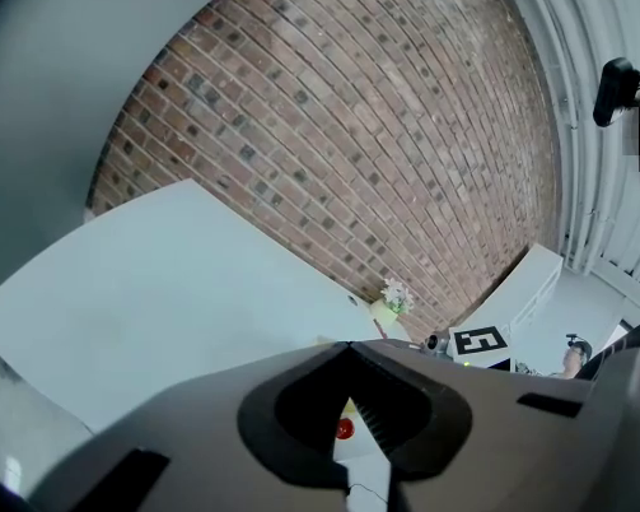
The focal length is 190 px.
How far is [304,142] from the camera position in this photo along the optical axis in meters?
0.55

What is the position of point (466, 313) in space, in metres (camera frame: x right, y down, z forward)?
(1.160, 0.492, 1.248)

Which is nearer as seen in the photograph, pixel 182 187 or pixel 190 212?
pixel 190 212

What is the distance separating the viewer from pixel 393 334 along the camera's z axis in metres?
0.80

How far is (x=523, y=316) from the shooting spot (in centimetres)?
93.7

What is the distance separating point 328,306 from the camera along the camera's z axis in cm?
61.3

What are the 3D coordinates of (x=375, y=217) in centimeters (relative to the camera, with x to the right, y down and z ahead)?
(21.6, -15.2, 71.4)

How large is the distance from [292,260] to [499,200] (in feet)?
3.74

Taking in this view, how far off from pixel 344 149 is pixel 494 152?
0.77m

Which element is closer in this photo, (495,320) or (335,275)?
(335,275)

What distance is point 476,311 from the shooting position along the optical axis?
111.6 centimetres

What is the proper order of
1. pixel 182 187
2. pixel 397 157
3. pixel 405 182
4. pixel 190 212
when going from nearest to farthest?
1. pixel 190 212
2. pixel 182 187
3. pixel 397 157
4. pixel 405 182

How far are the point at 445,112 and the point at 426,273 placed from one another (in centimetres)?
77.3

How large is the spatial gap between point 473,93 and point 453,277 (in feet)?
3.22

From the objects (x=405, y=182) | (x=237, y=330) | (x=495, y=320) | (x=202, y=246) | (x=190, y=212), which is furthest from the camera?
(x=495, y=320)

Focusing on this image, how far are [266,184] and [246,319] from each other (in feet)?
1.40

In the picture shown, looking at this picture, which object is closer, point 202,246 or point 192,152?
point 202,246

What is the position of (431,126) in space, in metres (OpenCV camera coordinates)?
(0.406, -0.491, 0.554)

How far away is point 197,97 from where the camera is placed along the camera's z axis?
433mm

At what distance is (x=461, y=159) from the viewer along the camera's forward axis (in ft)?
2.06

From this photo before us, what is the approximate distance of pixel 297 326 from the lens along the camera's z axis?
434 millimetres

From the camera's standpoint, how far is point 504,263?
3.412ft

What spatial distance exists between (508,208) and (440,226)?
0.57 m
